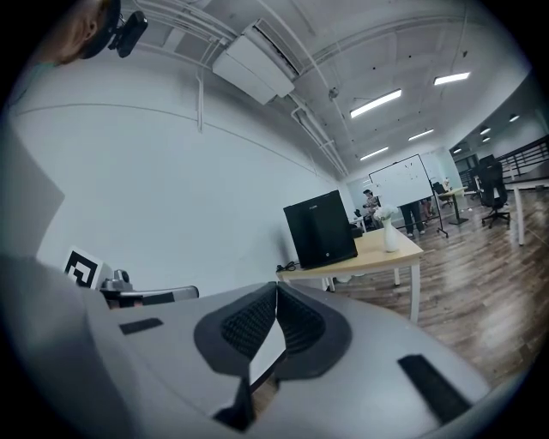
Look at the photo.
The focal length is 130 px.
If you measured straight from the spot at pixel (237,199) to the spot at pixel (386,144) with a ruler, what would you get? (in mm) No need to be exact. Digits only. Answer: 5988
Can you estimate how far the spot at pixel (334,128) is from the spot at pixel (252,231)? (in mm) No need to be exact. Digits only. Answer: 4438
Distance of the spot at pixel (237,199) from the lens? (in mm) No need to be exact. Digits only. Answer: 1002
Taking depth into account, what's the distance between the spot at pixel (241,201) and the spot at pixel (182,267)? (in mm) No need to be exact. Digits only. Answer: 640
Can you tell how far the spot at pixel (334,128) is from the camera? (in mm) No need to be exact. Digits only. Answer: 3498
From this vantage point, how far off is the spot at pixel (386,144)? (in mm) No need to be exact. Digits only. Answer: 3710
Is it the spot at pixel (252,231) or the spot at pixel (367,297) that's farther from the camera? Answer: spot at pixel (367,297)
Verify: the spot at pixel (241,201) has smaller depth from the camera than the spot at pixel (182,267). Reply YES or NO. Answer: NO.
